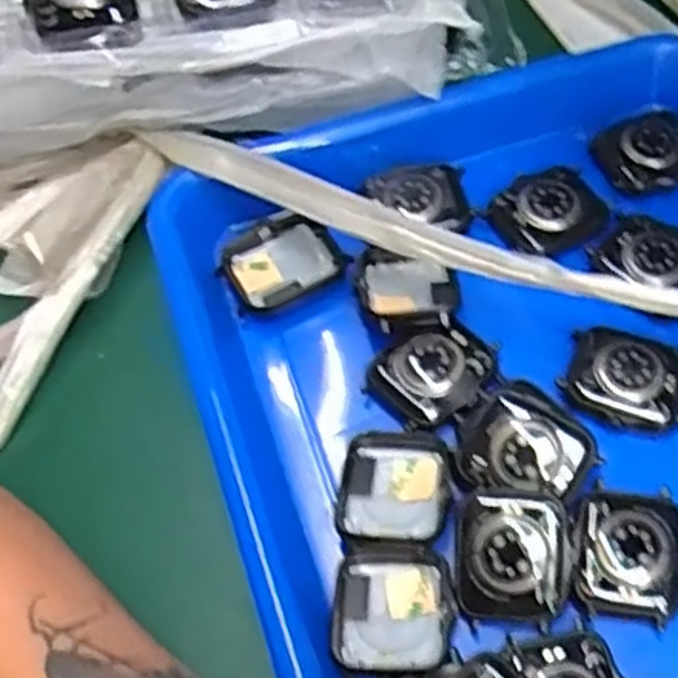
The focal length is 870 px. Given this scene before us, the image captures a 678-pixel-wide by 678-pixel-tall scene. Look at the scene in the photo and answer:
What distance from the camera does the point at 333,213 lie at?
32.9cm

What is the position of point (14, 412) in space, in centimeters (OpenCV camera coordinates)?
(-11.9, 2.8, 34.0)

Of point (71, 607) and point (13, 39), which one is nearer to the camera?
point (71, 607)

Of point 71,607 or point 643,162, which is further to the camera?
point 643,162

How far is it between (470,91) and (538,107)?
0.03 m

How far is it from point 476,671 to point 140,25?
256 millimetres

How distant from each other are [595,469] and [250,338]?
0.14 meters

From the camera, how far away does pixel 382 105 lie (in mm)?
365

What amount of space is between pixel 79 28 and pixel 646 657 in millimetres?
295

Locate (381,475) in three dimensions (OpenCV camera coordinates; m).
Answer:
(0.016, 0.049, 0.307)

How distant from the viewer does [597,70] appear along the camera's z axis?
373 mm

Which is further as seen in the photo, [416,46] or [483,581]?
[416,46]

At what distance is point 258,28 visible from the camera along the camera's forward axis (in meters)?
0.34

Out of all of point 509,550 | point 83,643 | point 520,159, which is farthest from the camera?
point 520,159

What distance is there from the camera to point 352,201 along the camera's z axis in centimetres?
32.4

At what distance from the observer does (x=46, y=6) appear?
343 mm

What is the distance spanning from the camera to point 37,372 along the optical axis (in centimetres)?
34.4

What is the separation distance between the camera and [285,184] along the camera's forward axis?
33.3 centimetres

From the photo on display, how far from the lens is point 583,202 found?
13.72 inches

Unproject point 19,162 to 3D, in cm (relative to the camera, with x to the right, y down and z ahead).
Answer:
(-12.8, -7.0, 38.2)

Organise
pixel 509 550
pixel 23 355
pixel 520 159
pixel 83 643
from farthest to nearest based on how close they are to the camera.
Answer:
pixel 520 159 → pixel 23 355 → pixel 509 550 → pixel 83 643

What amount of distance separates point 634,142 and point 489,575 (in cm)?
19.6

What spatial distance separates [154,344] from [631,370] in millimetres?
186
